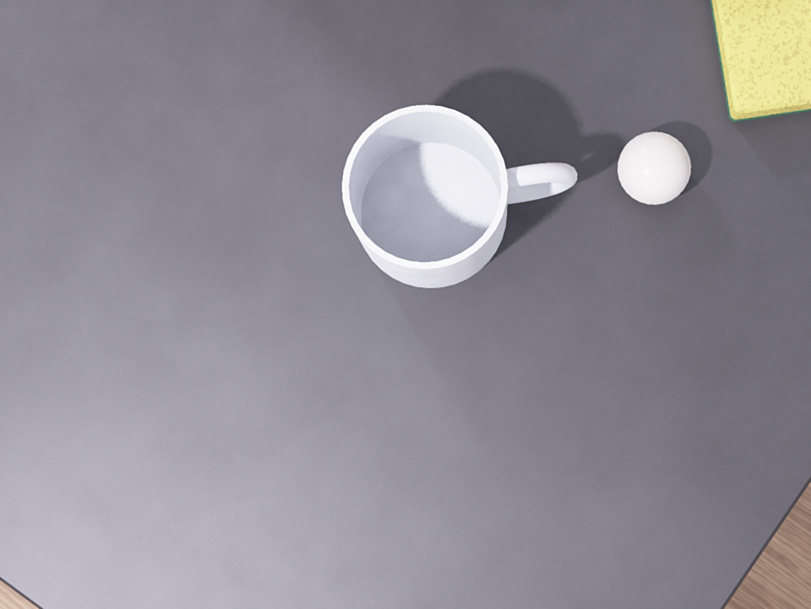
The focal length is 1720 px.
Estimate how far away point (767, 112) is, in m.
0.911
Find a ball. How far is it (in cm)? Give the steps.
Location: (654, 168)
Endpoints: (618, 168), (690, 168)
Size in pixels = 690 − 618 = 72 px
Actual size ≈ 3.7 cm
Depth = focal length × actual size / size in pixels = 1720 × 3.7 / 72 = 88.4 cm
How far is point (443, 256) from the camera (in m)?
0.924
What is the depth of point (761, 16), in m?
0.907
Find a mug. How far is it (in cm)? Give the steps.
Location: (436, 194)
Endpoints: (384, 115), (499, 243)
Size in pixels = √((499 − 384)² + (243 − 115)²) = 172 px
Actual size ≈ 9.1 cm
Depth = focal length × actual size / size in pixels = 1720 × 9.1 / 172 = 91.0 cm
